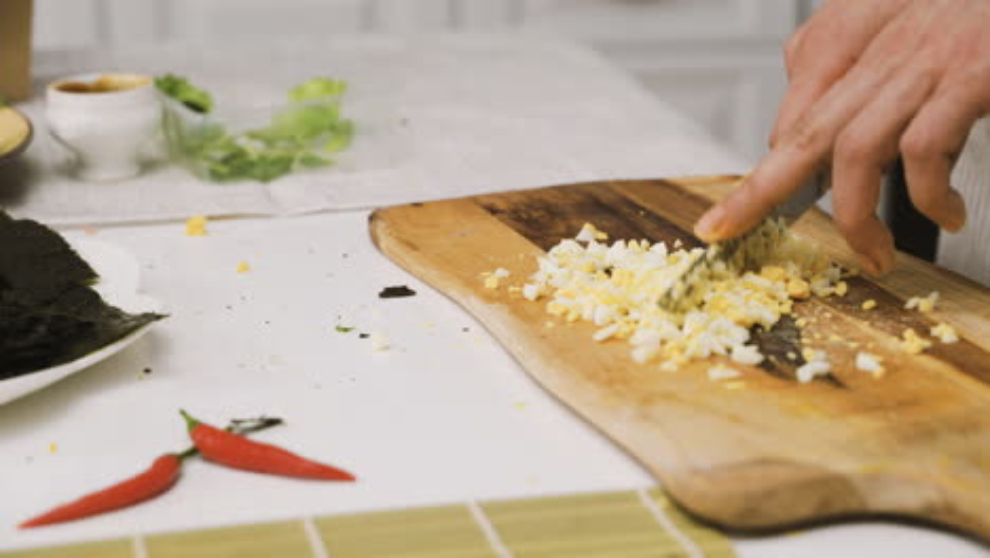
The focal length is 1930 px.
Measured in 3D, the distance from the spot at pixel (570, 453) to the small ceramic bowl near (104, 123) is 19 in.
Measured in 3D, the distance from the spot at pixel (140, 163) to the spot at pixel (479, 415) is 18 in.
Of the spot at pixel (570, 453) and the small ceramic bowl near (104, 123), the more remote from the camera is the small ceramic bowl near (104, 123).
